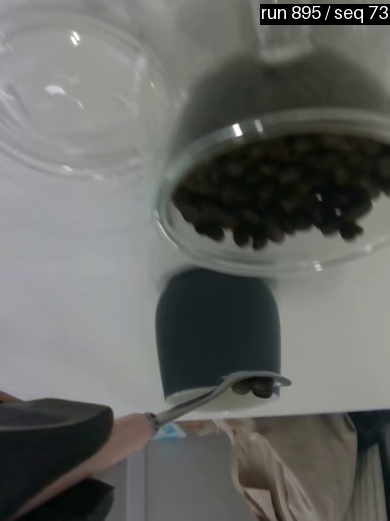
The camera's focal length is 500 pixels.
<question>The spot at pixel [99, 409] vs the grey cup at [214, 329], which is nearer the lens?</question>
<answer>The spot at pixel [99, 409]</answer>
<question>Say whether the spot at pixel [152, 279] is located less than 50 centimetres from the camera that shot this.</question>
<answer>Yes</answer>
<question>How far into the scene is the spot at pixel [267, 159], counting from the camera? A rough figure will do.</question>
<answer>15 centimetres</answer>
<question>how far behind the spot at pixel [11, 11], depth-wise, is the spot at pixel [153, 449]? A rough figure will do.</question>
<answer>143 centimetres</answer>
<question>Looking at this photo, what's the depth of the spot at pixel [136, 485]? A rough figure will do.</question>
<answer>156 centimetres</answer>
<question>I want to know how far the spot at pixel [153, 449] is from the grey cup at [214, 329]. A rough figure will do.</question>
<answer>140 centimetres</answer>
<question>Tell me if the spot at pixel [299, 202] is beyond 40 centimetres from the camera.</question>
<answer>No</answer>
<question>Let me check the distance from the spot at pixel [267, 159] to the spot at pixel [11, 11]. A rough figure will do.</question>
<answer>11 centimetres</answer>
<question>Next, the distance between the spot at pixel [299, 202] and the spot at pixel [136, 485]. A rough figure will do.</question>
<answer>157 centimetres</answer>
